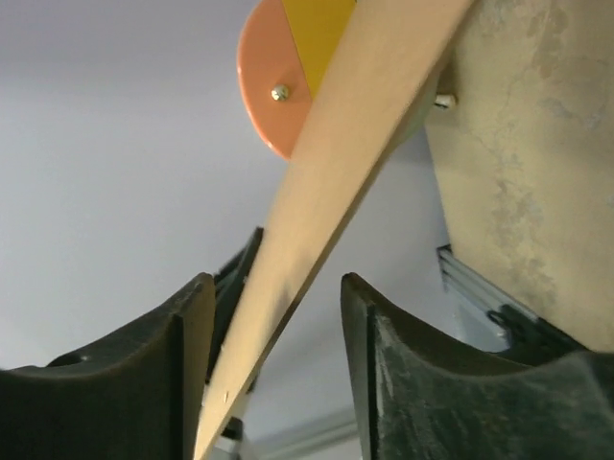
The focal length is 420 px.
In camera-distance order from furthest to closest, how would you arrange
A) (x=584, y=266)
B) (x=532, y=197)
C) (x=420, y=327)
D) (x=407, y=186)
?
(x=407, y=186)
(x=532, y=197)
(x=584, y=266)
(x=420, y=327)

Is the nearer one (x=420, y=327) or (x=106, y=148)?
(x=420, y=327)

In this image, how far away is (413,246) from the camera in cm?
76.9

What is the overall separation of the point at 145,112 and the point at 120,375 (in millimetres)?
643

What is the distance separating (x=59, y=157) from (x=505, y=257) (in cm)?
66.8

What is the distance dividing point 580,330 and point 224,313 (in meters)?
0.379

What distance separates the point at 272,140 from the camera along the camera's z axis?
51.5 centimetres

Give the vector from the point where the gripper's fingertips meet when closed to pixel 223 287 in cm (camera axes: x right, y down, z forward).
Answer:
(-6.4, 3.3, 21.6)

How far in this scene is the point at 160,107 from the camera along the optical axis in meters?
0.631

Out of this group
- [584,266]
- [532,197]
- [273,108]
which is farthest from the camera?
[273,108]

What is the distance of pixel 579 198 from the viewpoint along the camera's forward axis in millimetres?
390

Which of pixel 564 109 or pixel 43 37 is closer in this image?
pixel 564 109

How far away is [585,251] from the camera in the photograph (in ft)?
1.333

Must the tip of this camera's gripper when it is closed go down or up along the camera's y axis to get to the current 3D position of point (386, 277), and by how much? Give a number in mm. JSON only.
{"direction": "down", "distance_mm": 70}

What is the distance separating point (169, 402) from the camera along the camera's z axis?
0.083 meters

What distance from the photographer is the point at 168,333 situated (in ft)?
0.286

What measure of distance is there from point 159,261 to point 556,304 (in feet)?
1.894

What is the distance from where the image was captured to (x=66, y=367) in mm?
64

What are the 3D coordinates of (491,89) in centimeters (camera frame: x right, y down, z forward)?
(19.8, -15.1, 46.1)

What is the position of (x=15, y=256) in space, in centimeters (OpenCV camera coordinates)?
(-48.2, 4.3, 65.5)

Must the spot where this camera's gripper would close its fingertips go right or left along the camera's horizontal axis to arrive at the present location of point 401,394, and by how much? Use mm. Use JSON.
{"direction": "right", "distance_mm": 27}

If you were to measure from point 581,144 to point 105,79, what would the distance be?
1.990 feet

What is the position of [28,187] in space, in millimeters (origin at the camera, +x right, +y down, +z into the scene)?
(-442, -68, 630)

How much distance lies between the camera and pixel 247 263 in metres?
0.341

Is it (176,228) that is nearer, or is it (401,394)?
(401,394)

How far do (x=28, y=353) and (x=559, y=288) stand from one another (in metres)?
0.821

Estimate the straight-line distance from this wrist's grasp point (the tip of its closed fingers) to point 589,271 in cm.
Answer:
38.6
